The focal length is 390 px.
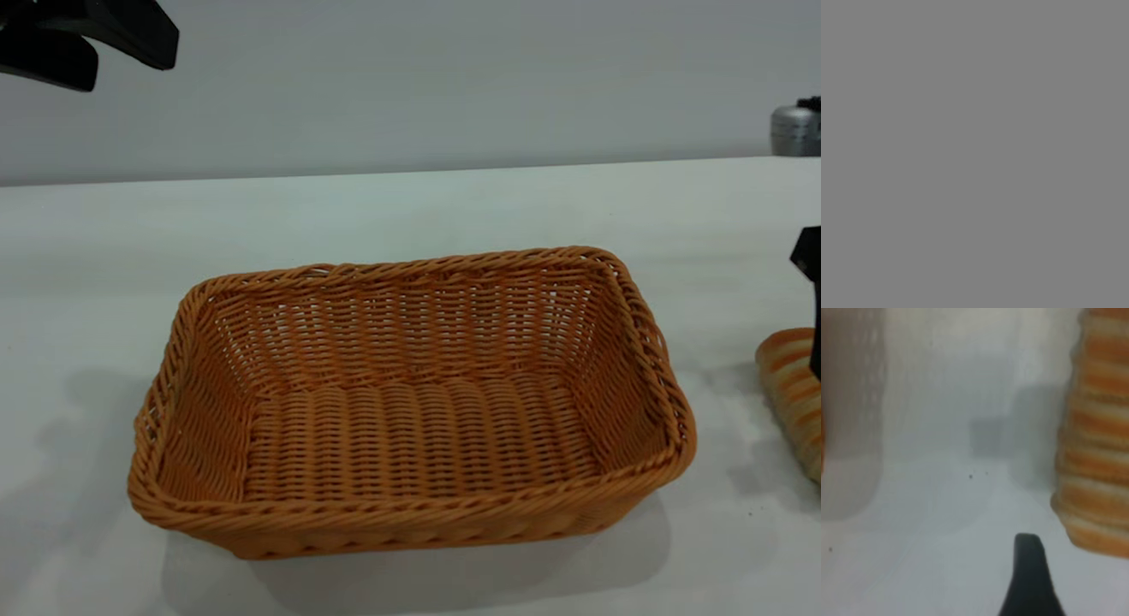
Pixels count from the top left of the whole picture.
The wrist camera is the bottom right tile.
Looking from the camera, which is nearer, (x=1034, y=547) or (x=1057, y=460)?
(x=1034, y=547)

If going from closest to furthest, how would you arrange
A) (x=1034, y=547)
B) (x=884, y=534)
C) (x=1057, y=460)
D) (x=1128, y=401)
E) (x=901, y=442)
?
(x=1034, y=547)
(x=1128, y=401)
(x=1057, y=460)
(x=901, y=442)
(x=884, y=534)

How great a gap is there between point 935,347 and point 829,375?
0.058m

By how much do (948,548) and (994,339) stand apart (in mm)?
123

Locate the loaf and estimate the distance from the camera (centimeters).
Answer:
[1116,436], 16.1 centimeters

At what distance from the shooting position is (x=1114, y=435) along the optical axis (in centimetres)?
16.1

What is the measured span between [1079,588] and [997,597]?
49 millimetres

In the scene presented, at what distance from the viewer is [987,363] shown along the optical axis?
19.4 cm

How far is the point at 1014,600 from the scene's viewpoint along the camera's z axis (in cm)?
8.8

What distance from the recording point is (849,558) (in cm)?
24.4

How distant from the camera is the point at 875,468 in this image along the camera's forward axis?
0.720ft

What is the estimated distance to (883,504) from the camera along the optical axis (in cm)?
22.8

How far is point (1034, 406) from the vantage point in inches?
7.83

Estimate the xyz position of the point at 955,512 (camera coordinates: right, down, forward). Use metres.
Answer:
(-0.011, 0.029, 0.225)

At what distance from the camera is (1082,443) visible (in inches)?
6.63

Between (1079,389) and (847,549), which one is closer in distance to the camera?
(1079,389)

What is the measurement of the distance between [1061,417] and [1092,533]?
2.33 inches

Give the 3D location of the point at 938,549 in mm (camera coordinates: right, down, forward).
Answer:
(-22, 54, 236)
